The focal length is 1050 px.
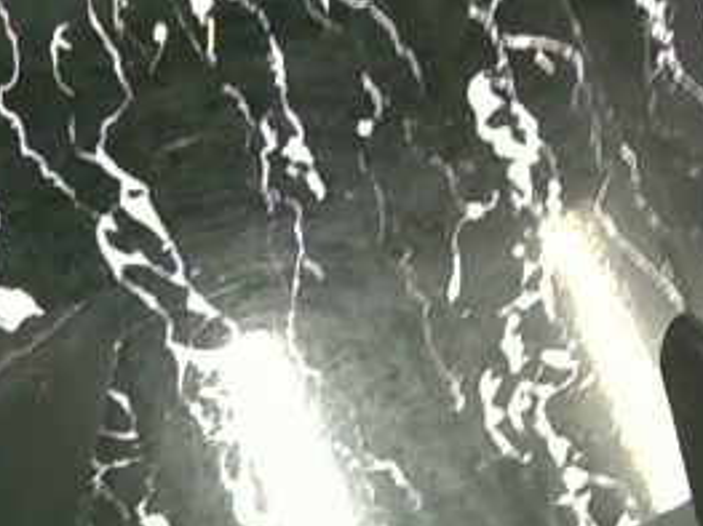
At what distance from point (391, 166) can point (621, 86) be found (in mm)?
119

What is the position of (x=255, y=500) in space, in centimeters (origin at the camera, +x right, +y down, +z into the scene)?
(-3.5, 8.8, 39.7)

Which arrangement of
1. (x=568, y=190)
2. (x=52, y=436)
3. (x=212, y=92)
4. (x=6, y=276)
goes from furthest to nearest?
1. (x=568, y=190)
2. (x=212, y=92)
3. (x=6, y=276)
4. (x=52, y=436)

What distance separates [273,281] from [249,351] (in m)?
0.03

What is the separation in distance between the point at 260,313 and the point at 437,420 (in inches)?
3.26

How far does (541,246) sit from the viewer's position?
44.4 cm

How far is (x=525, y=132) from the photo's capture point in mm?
450

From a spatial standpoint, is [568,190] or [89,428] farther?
[568,190]

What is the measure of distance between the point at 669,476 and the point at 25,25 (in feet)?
1.05

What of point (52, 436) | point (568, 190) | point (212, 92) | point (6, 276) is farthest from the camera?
point (568, 190)

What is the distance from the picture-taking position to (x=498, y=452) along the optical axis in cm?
42.6

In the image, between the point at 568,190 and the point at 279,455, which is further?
the point at 568,190

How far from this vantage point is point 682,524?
0.44 meters

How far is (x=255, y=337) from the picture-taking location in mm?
406

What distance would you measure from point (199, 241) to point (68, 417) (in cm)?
27.3

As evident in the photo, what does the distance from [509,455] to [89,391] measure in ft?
1.00

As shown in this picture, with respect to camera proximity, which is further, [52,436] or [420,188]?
[420,188]

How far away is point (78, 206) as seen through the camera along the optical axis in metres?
0.40

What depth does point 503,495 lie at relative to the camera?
1.390ft

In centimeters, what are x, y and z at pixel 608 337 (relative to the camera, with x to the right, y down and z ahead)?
(11.1, 3.2, 44.6)

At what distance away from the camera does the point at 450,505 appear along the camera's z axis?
1.368 ft

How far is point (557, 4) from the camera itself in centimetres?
46.4

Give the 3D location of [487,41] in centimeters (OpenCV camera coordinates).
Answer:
(6.0, -9.8, 45.1)
